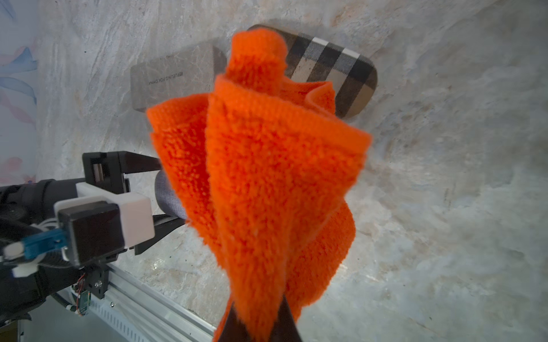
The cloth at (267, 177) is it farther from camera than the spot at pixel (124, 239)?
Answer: No.
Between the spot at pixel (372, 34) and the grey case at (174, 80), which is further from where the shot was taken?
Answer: The grey case at (174, 80).
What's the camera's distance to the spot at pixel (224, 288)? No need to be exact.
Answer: 299 millimeters.
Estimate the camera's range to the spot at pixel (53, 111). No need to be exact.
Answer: 480 millimeters.
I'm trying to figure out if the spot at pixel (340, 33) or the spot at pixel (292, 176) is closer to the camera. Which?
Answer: The spot at pixel (292, 176).
